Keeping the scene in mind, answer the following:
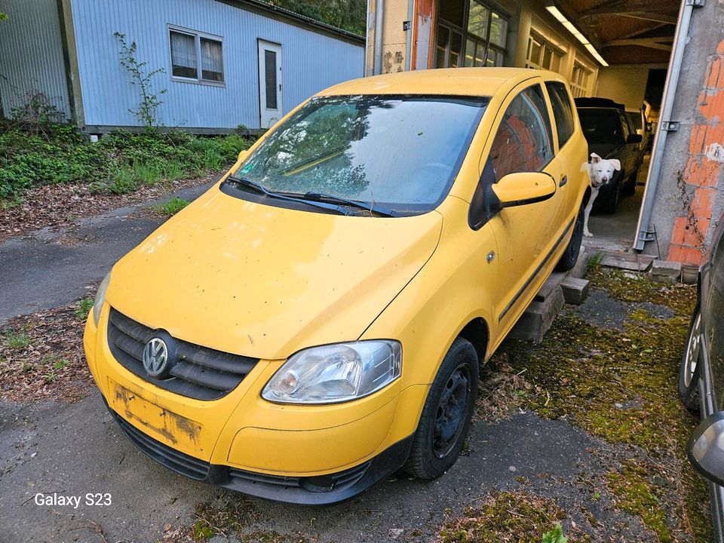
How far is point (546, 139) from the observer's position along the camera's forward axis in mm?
3555

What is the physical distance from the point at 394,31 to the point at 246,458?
19.8ft

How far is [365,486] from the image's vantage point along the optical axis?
1968 millimetres

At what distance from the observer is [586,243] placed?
599 centimetres

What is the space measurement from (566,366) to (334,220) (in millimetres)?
2122

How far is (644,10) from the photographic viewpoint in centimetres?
1056

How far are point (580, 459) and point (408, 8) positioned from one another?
5.65 meters

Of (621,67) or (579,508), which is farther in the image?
(621,67)

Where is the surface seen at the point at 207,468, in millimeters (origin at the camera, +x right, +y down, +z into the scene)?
(-605, 773, 1940)

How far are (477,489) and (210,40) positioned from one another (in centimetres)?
1275

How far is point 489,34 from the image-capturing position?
10812mm

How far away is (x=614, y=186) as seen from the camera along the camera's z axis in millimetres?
7570

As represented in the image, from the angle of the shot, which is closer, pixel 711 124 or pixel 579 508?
pixel 579 508

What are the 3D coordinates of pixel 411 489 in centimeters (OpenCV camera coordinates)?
(24, 105, 239)

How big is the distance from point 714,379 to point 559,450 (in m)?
0.92

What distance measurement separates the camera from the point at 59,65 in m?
10.5

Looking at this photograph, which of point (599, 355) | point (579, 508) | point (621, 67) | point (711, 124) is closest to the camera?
point (579, 508)

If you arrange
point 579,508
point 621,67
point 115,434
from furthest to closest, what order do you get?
point 621,67
point 115,434
point 579,508

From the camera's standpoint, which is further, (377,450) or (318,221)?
(318,221)

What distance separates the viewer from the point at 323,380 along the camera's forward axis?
6.04 feet

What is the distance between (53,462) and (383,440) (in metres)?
1.83

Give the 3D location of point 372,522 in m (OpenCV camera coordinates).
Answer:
(0.05, 1.12, 2.22)

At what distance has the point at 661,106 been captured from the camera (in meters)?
5.08
